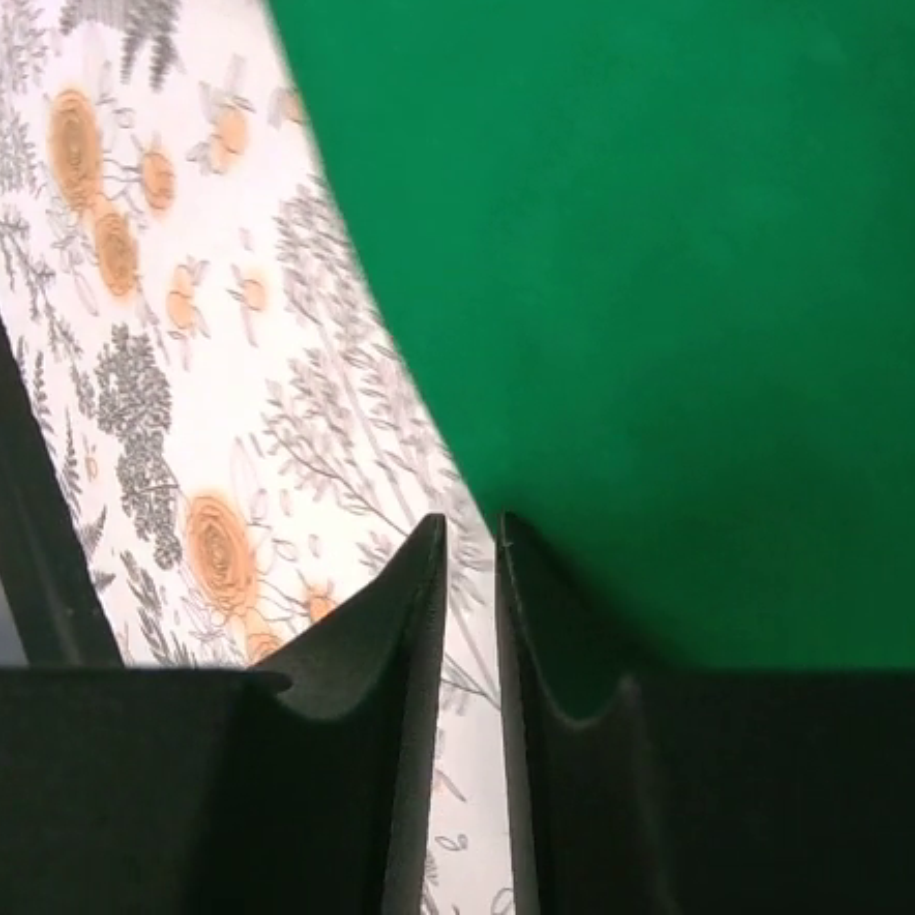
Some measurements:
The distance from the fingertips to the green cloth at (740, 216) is 2.8 inches.
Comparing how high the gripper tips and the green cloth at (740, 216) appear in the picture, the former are lower.
